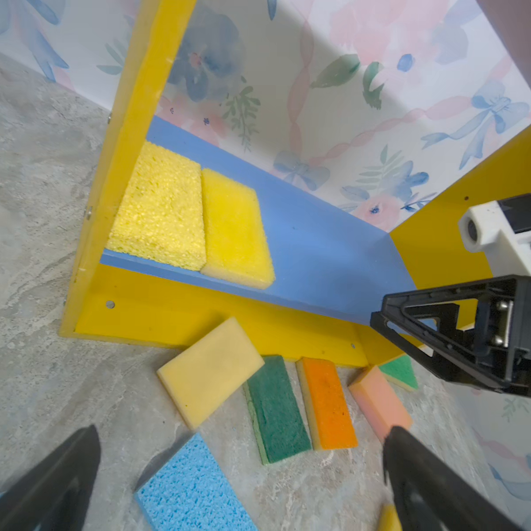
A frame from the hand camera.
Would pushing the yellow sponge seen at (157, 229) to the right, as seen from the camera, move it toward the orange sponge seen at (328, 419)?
yes

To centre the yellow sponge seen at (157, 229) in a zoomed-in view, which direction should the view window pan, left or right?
left

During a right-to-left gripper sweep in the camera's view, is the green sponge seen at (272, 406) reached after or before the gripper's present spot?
before

